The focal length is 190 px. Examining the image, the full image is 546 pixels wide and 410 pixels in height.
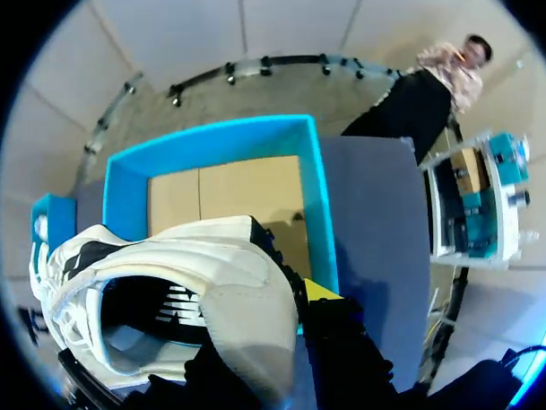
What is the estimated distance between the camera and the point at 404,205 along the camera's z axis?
14.48 inches

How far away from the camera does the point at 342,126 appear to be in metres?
1.282

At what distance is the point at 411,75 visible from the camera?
0.716m

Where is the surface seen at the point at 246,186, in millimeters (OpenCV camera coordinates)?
(-54, -38, 373)

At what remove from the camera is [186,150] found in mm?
298

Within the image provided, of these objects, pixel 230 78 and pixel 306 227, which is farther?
pixel 230 78

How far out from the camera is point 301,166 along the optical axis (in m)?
0.343

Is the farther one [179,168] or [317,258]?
[179,168]

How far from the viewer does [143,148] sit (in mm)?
253

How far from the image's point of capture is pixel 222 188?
374 mm

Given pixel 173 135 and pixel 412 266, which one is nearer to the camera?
pixel 173 135

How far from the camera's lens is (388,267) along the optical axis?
34.4 centimetres

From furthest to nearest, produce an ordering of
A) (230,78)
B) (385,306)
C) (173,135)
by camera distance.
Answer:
(230,78), (385,306), (173,135)

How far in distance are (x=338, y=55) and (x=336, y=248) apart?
1779 mm

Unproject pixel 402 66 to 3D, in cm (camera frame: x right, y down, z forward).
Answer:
(133.0, -151.9, 125.2)

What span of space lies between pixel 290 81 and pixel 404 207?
144.8cm

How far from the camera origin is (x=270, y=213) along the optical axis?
1.195 ft

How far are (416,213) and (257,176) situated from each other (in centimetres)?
38.6

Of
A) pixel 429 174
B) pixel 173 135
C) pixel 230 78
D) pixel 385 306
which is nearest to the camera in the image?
pixel 173 135

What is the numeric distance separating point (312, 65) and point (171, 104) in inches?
51.63

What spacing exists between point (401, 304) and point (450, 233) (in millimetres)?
1070

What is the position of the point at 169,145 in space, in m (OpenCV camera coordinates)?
(-0.172, -0.098, 0.269)

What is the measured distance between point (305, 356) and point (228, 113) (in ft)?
4.876
